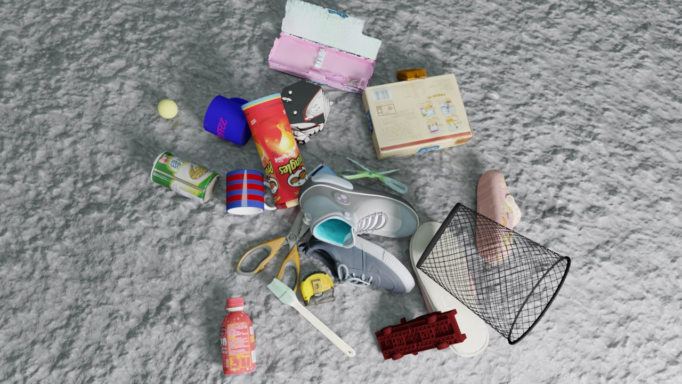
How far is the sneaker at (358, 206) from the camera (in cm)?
90.5
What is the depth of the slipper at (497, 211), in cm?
101.1
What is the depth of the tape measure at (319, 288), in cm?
96.6
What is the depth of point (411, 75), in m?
1.05
